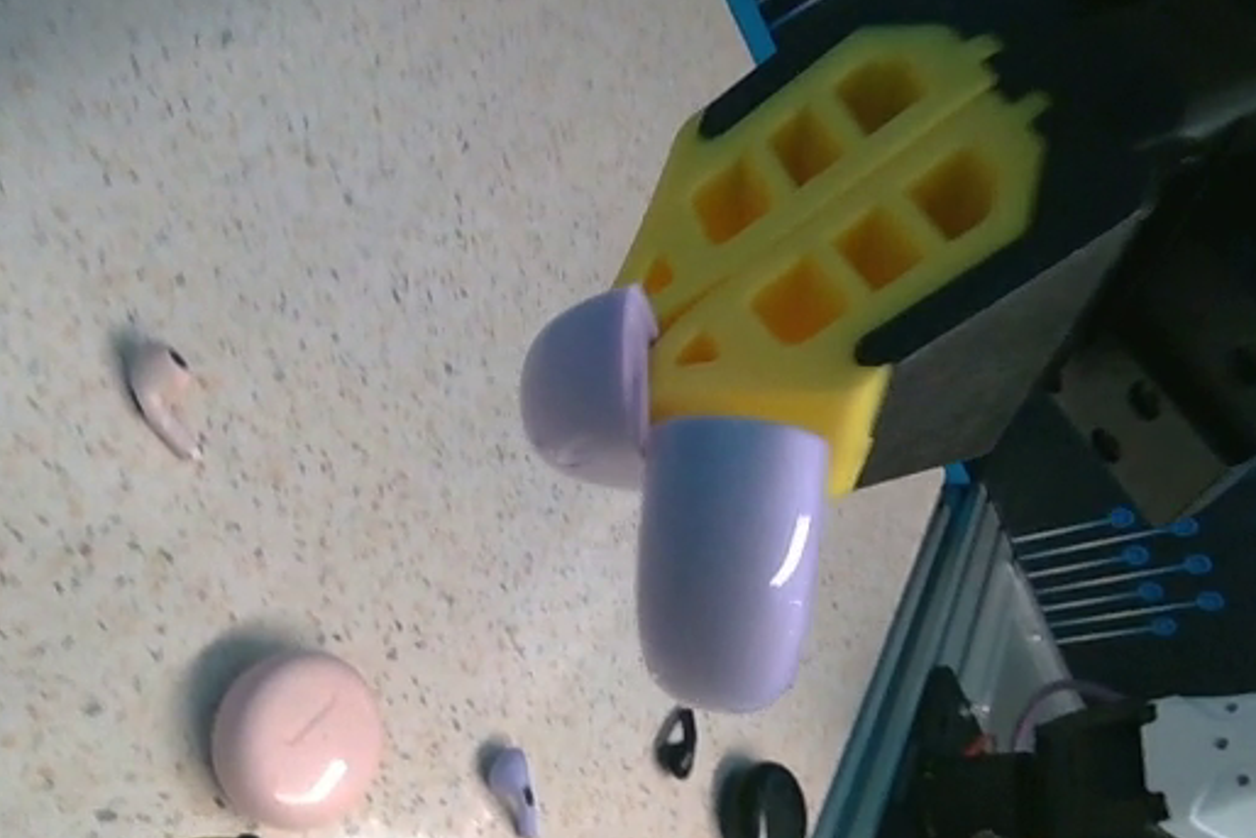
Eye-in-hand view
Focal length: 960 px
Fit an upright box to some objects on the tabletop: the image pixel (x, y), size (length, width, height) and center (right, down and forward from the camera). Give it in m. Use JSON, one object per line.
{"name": "pink earbud", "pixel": [157, 375], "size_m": [0.031, 0.010, 0.016], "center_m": [-0.127, -0.005, 0.258]}
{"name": "pink earbud case", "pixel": [299, 736], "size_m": [0.046, 0.043, 0.021], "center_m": [-0.094, 0.088, 0.251]}

